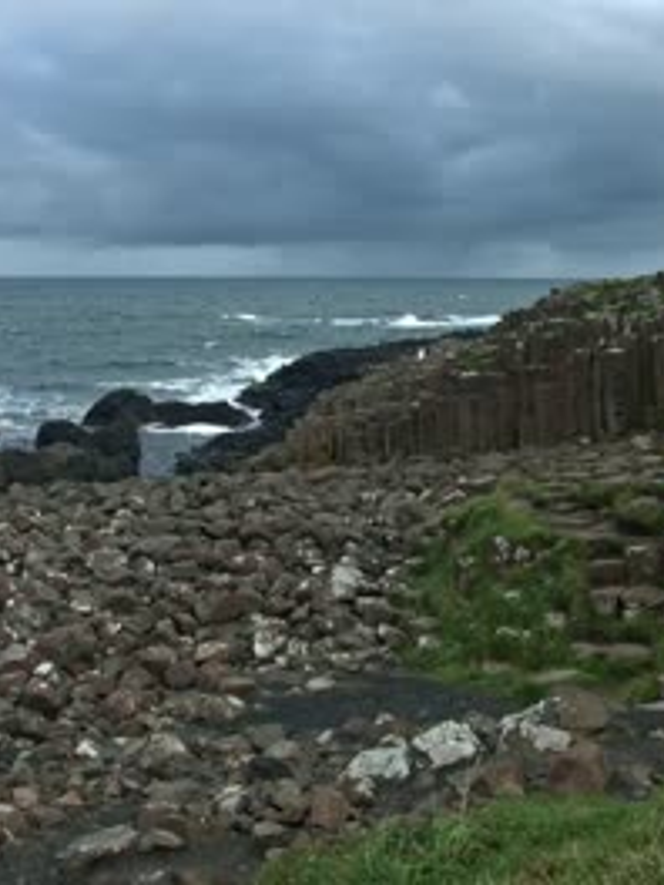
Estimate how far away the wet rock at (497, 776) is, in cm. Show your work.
Edges: (470, 778), (524, 778)
True size ≈ 29.3 cm
Apparent size = 524 - 470 = 54 px
Focal length ≈ 1530 px
Depth = focal length × true size / apparent size = 1530 × 29.3 / 54 = 830.2 cm
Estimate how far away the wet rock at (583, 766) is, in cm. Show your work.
Edges: (550, 775), (610, 775)
True size ≈ 32.4 cm
Apparent size = 610 - 550 = 60 px
Depth = focal length × true size / apparent size = 1530 × 32.4 / 60 = 826.2 cm
